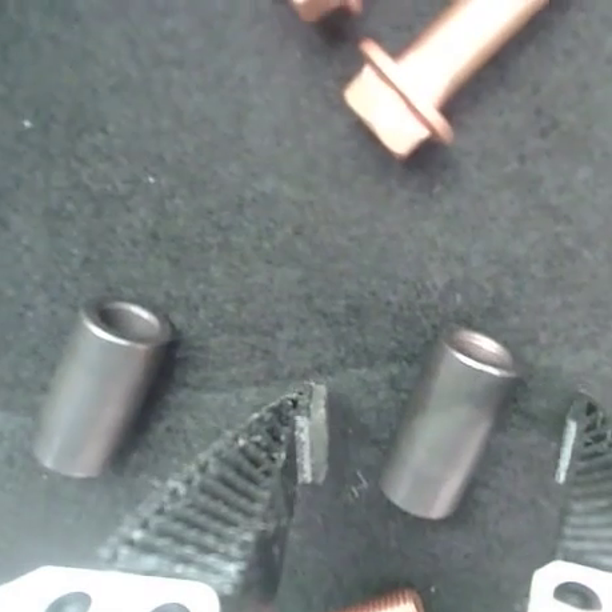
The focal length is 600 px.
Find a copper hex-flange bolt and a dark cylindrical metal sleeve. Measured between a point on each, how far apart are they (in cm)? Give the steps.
Copper hex-flange bolt: pixel (446, 68), depth ≈ 10.3 cm
Dark cylindrical metal sleeve: pixel (448, 426), depth ≈ 11.8 cm
Difference in the image plane ≈ 6.4 cm
Depth difference = 11.8 − 10.3 = 1.5 cm
Straight-line distance = √(difference in the image plane² + depth difference²) = √(6.4² + 1.5²) = 6.6 cm
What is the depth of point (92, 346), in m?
0.121
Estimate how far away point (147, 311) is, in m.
0.129
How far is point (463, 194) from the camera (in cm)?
11.4
